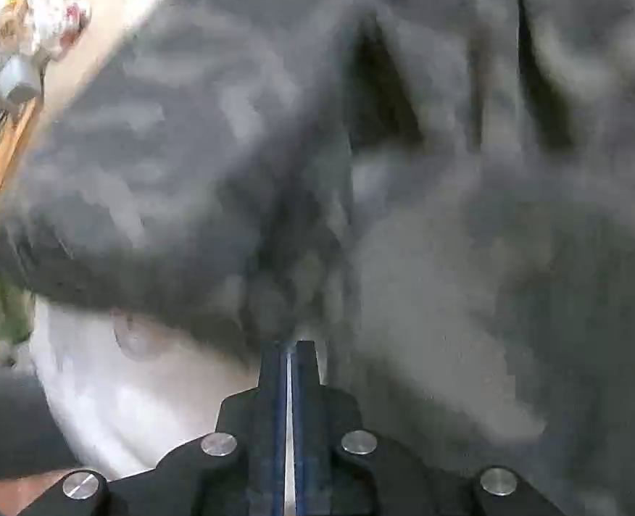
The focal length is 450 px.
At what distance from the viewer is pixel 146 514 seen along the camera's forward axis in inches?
2.45

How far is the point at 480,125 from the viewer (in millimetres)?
174

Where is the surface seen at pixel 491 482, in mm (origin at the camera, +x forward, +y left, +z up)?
(70, -32, -41)

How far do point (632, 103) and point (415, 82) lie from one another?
99 mm

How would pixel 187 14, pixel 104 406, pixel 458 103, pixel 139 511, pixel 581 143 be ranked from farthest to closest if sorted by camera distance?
pixel 187 14 → pixel 104 406 → pixel 458 103 → pixel 581 143 → pixel 139 511

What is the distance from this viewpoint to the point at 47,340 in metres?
0.291

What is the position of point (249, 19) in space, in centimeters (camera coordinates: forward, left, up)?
(27.3, 4.5, 16.4)

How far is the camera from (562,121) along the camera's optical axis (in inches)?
6.30

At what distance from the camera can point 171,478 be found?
0.072 m

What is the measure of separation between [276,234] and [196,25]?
20.5 centimetres

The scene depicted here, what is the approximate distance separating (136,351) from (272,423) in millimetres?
177

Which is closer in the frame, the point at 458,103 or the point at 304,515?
the point at 304,515

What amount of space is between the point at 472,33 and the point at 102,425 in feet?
0.982

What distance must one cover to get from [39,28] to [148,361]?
2117mm

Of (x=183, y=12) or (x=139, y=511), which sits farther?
(x=183, y=12)

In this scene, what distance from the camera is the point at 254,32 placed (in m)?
0.265

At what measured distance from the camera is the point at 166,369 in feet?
0.741

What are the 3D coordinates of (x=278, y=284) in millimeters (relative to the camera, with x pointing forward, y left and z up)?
(193, 17, -11)

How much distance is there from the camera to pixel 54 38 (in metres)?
1.600

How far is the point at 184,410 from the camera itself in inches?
8.39

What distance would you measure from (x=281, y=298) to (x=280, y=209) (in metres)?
0.040

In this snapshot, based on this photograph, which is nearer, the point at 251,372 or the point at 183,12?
the point at 251,372

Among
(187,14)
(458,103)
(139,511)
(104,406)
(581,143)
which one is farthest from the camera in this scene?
(187,14)
